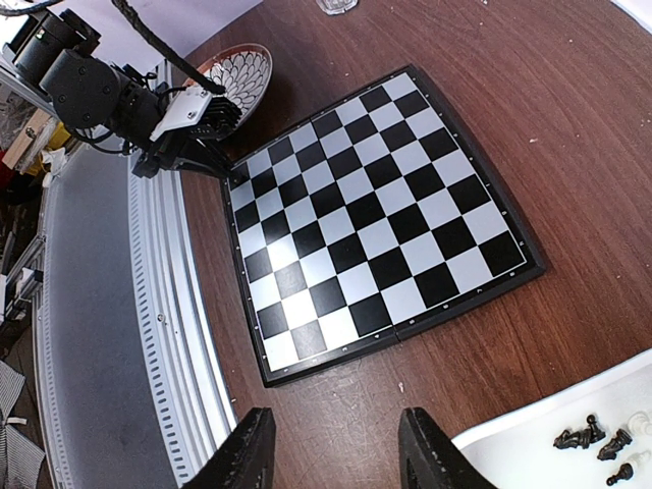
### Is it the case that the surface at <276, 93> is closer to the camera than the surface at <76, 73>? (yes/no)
no

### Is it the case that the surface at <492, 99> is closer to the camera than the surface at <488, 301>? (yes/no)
no

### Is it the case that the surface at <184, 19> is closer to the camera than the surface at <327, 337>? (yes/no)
no

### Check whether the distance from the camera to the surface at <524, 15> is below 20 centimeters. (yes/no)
no

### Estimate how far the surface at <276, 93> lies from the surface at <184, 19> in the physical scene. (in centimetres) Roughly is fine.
38

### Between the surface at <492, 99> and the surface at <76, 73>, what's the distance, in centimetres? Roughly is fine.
40

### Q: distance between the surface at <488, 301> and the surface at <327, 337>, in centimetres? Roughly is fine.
15

